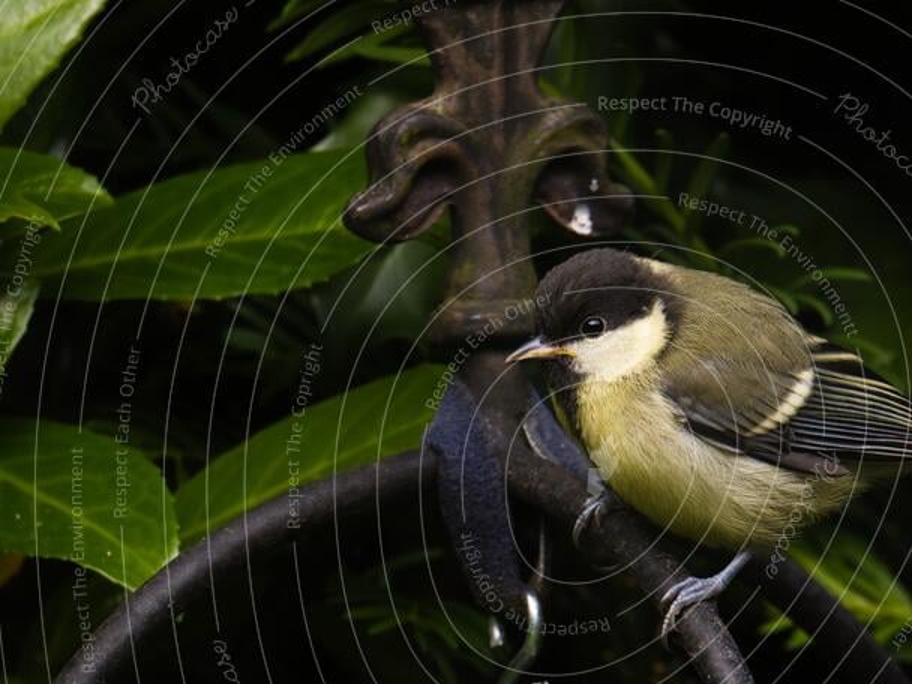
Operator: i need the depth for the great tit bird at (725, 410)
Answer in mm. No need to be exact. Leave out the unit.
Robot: 570
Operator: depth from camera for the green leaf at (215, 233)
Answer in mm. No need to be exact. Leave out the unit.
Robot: 584
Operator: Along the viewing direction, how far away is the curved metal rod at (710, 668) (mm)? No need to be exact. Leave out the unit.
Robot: 482
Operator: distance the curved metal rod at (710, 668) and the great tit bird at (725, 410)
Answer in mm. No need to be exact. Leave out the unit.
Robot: 104
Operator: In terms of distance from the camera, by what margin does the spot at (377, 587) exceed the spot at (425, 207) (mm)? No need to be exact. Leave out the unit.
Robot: 100
